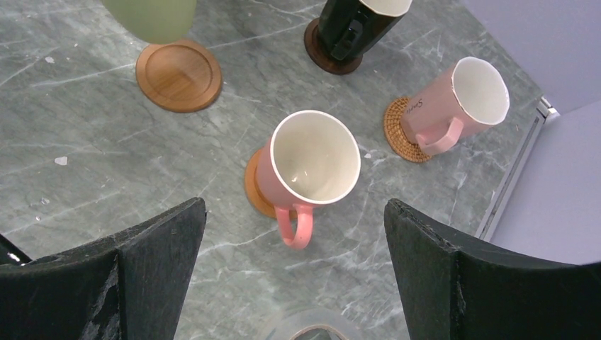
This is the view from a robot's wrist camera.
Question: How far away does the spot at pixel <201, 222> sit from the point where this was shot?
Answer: 0.15 m

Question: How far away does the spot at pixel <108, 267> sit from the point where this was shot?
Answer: 0.08 m

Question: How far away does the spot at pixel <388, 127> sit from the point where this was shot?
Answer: 0.42 m

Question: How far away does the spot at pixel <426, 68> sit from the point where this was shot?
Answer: 0.49 m

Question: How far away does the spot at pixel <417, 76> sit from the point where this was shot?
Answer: 0.48 m

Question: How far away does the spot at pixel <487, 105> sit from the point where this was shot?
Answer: 0.36 m

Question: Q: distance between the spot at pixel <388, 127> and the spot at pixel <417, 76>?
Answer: 0.12 m

